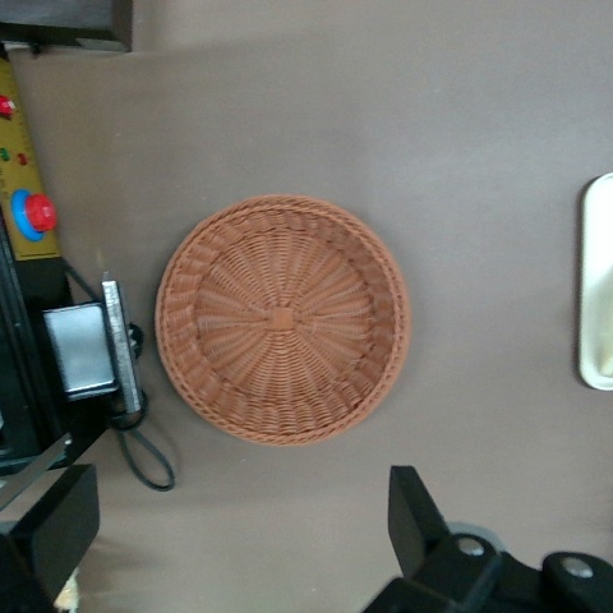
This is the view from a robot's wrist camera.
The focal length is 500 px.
How far forward must the end effector still travel before its fingertips draw level with the round reddish-brown wicker basket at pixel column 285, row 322? Round it.

approximately 44 cm

Left or right: which way must the jaws travel to line up with the round reddish-brown wicker basket?

right

